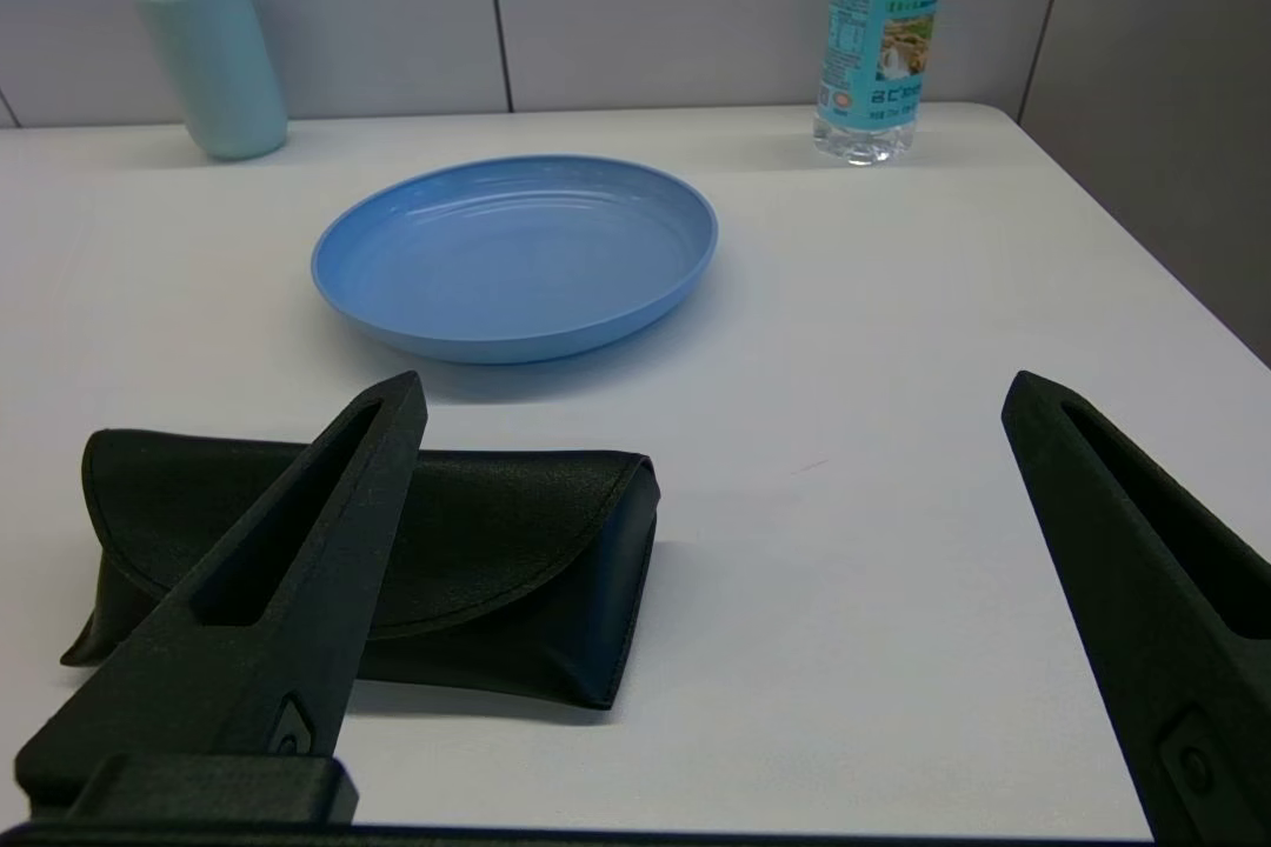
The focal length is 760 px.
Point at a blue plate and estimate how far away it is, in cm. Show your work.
Pixel: (506, 260)
Edges: (315, 280), (716, 240)
Span in pixels = √((716 - 315)² + (280 - 240)²) = 403 px
Real span ≈ 19.4 cm
Depth = focal length × real span / span in pixels = 760 × 19.4 / 403 = 36.6 cm
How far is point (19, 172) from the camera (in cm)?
55.4
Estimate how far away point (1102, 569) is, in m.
0.098
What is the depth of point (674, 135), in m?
0.567
